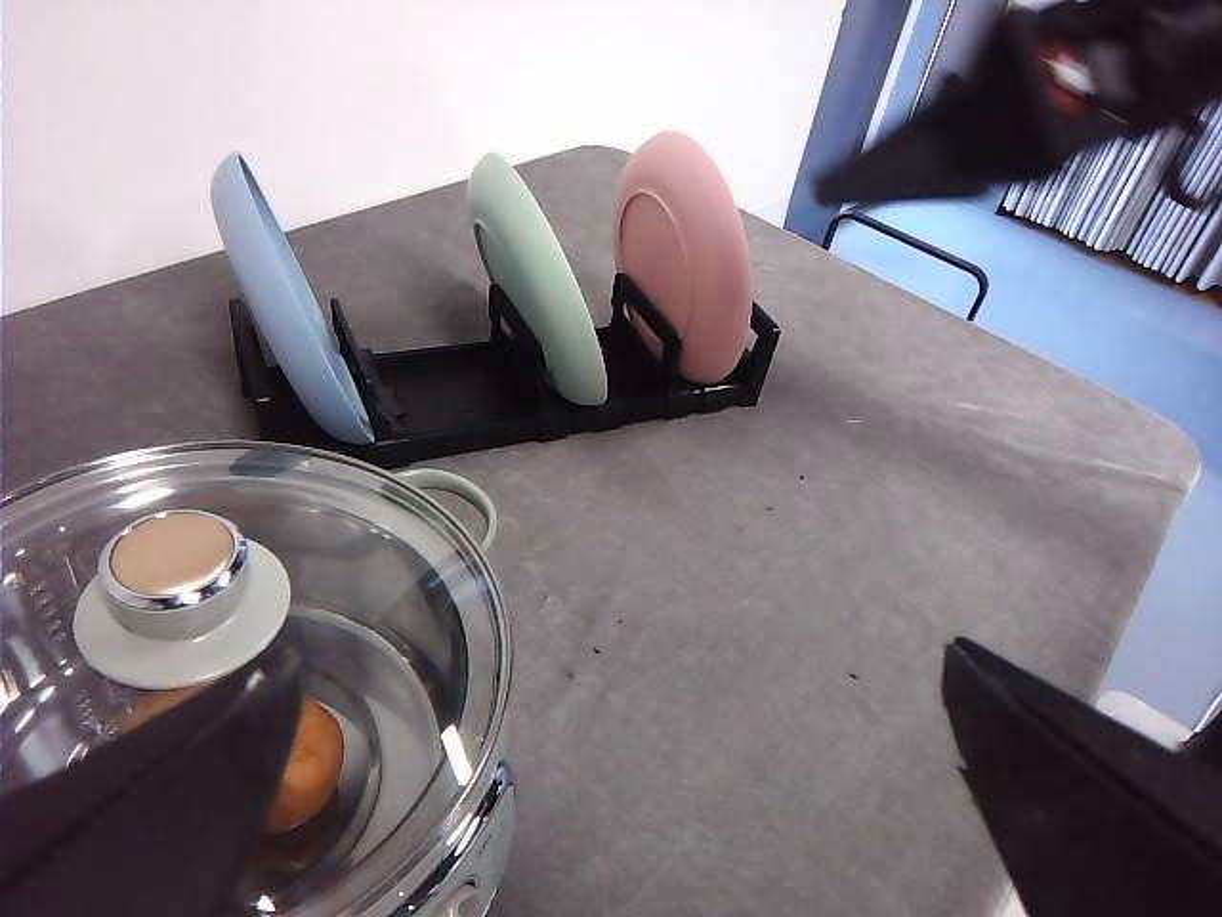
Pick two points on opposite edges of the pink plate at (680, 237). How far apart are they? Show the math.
Actual size ≈ 17.3 cm
Opposite edges: (630, 157), (745, 345)
Size in pixels = sqrt((745 - 630)^2 + (345 - 157)^2) = 220 px
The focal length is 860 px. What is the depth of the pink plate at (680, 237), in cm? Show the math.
Distance = focal length * actual size / size in pixels = 860 * 17.3 / 220 = 67.6 cm
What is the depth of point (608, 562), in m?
0.595
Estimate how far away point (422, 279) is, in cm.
82.9
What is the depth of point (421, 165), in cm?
95.1
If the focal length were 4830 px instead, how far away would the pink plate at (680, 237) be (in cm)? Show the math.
Distance = focal length * actual size / size in pixels = 4830 * 17.3 / 220 = 379.8 cm
